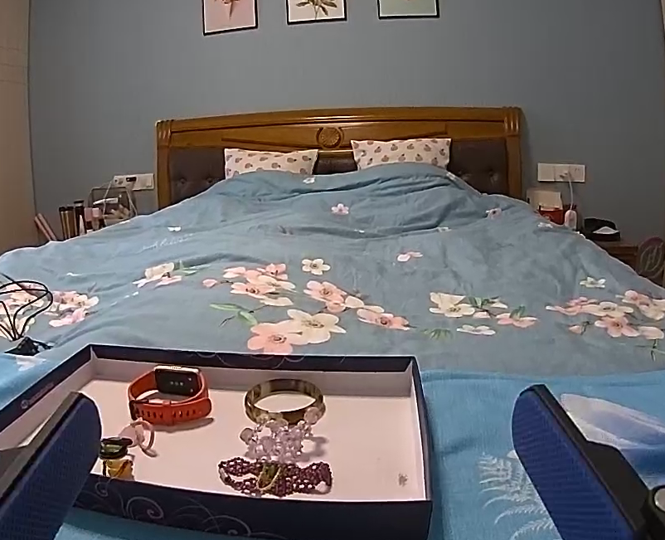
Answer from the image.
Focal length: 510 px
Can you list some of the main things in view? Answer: There is a bed with a floral quilt, two pillows, a wooden headboard, framed pictures, wall sockets, and a box with a red-orange wristband and jewelry in it.
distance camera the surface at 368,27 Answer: Around 2.3m.
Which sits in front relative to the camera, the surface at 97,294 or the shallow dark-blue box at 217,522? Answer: The shallow dark-blue box at 217,522.
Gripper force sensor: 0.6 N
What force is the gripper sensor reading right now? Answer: It reads 0.6 N.
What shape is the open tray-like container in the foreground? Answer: It is rectangular.
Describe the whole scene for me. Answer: This is a bedroom with a large bed covered by a blue floral quilt, with a wooden headboard and two patterned pillows against a blue-grey wall. In the foreground, a shallow open box holding a watch-like band and several pieces of jewelry rests on the bed between two blue gripper fingers. Framed pictures hang on the wall above the bed.
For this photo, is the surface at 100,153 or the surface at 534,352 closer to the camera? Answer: The surface at 534,352.
